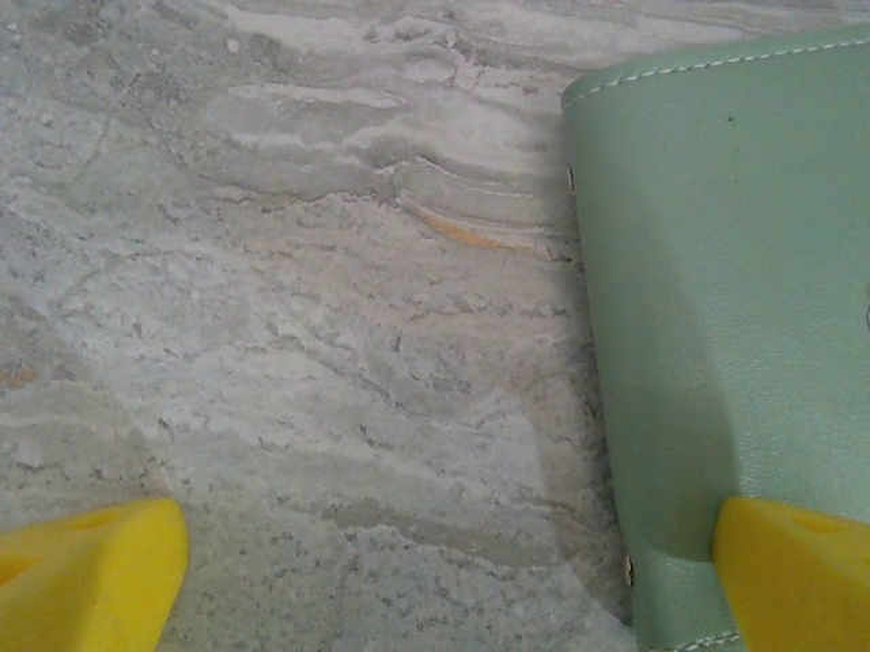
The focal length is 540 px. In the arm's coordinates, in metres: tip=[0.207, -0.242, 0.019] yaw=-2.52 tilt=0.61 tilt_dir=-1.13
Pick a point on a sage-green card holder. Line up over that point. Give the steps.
Sage-green card holder: pixel (721, 156)
Where the gripper would land: (444, 519)
Error right in the picture ≈ 0.045 m
Error up in the picture ≈ 0.063 m
Picture right, in the arm's axes = (cos(yaw), sin(yaw)) = (cos(-2.52), sin(-2.52)) = (-0.813, -0.582)
Picture up, in the arm's axes = (-sin(yaw), cos(yaw)) = (0.582, -0.813)
Move = error right × picture right + error up × picture up = 0.045 × (-0.813, -0.582) + 0.063 × (0.582, -0.813) = (0.000, -0.077) m
Target = tip + move = (0.207, -0.242) + (0.000, -0.077) = (0.207, -0.319) m
Distance to move = √(0.000² + (-0.077)²) = 0.077 m
Lined up already (within 0.02 m)? 0.077 ≥ 0.02, so no
